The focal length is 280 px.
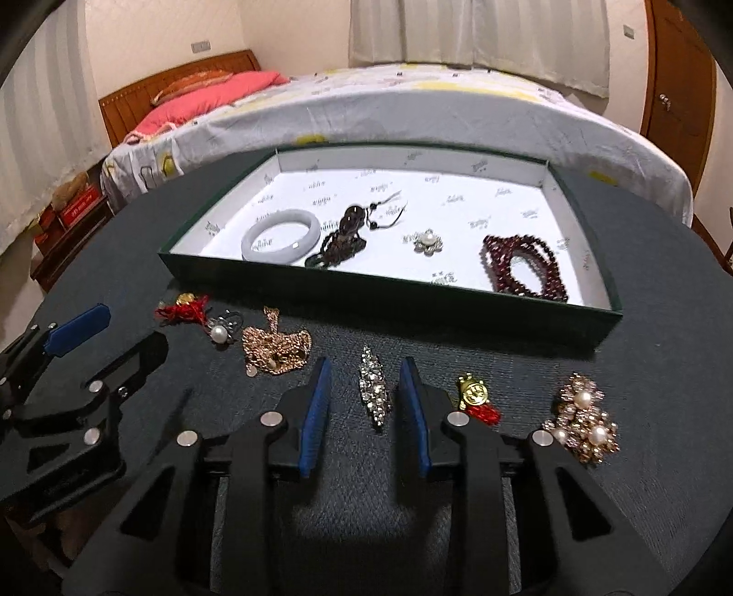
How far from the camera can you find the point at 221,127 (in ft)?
1.844

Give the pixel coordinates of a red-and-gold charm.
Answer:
(476, 396)

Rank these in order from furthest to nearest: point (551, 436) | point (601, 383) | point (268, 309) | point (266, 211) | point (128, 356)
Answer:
1. point (266, 211)
2. point (268, 309)
3. point (601, 383)
4. point (128, 356)
5. point (551, 436)

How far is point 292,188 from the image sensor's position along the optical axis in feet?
0.977

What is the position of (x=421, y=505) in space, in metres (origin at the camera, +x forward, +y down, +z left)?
(0.095, 0.090, -0.024)

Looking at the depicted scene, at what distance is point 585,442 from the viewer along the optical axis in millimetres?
87

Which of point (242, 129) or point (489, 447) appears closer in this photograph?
point (489, 447)

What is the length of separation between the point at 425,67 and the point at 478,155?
59.17 inches

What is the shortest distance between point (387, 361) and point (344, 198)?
0.587 feet

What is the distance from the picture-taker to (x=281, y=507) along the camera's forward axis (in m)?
0.098

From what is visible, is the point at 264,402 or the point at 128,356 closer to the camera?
the point at 128,356

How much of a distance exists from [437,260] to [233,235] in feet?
0.620

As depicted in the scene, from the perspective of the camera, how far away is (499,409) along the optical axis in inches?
4.73

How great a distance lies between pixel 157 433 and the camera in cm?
12.2

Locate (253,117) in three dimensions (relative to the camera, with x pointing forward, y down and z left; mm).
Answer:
(527, -417, 264)

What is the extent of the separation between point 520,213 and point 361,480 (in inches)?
9.50

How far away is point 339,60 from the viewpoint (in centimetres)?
144.6

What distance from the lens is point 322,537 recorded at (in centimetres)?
8.8

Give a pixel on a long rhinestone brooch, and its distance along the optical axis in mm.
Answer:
(376, 388), 132 mm

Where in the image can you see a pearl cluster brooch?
(582, 421)
